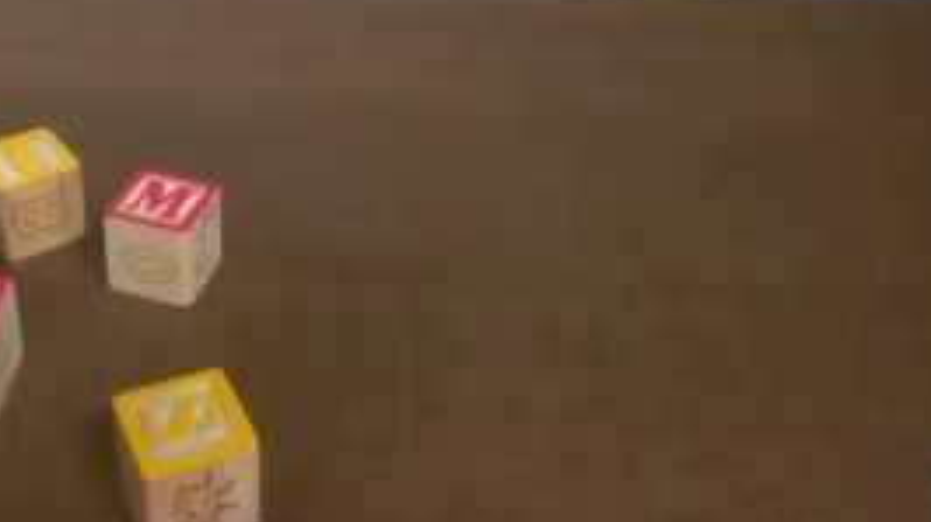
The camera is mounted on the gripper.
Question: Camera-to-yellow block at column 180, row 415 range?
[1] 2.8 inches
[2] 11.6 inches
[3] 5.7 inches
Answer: 2

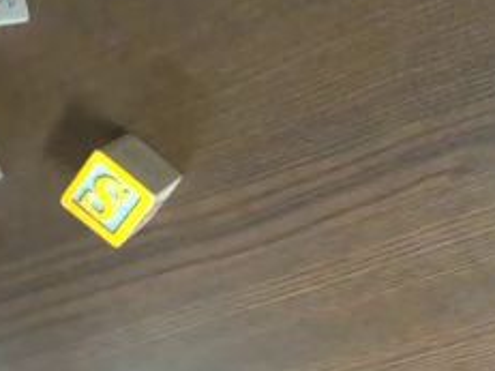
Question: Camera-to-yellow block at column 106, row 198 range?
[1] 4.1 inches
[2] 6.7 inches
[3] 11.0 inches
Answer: 3

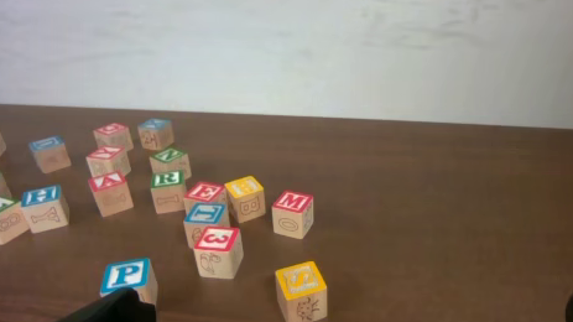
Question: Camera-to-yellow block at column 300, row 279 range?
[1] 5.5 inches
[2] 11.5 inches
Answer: 2

